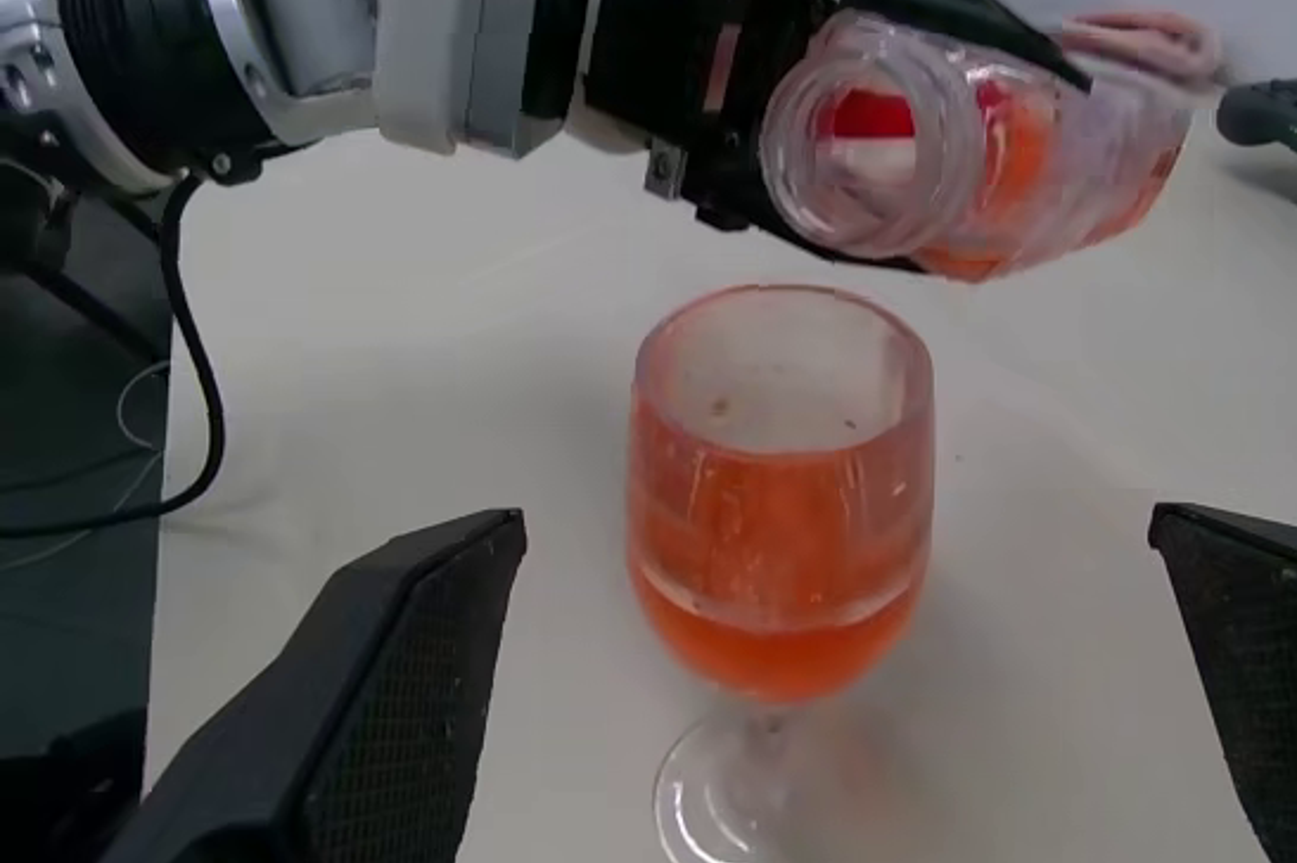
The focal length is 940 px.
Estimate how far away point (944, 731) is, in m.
0.30
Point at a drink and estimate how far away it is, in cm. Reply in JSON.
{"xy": [774, 572], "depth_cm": 18.2}
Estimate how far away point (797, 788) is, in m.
0.29
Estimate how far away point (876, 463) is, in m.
0.18
